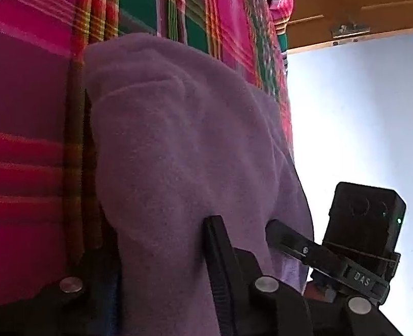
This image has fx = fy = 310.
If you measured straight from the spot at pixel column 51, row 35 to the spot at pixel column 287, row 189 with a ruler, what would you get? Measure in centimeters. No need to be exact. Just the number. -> 17
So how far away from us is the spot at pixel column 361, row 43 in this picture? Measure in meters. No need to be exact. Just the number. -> 1.42
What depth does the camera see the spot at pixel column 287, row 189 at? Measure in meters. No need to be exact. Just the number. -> 0.21
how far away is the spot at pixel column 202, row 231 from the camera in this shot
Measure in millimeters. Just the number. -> 122
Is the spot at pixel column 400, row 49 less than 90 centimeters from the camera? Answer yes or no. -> No.
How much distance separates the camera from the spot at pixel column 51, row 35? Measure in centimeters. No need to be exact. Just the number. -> 11
